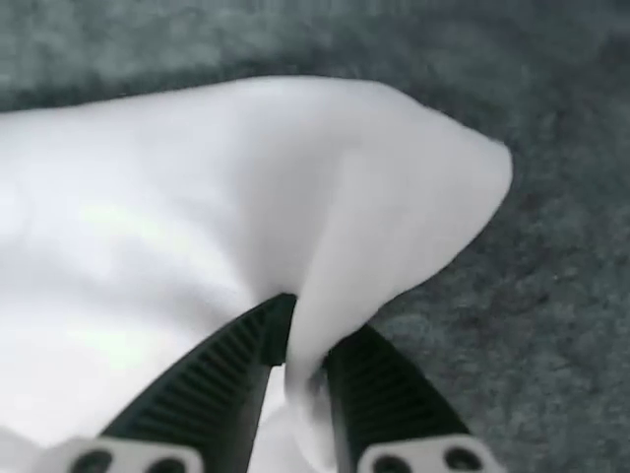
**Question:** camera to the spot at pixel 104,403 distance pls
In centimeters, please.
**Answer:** 15.2 cm

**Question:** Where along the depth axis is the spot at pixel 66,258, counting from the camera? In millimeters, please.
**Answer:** 137 mm

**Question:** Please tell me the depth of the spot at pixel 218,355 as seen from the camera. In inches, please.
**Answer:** 4.0 in

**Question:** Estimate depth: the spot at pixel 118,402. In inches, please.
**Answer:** 6.0 in

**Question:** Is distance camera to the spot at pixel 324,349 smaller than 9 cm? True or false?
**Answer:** false

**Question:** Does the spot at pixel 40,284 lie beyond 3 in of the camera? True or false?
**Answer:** true

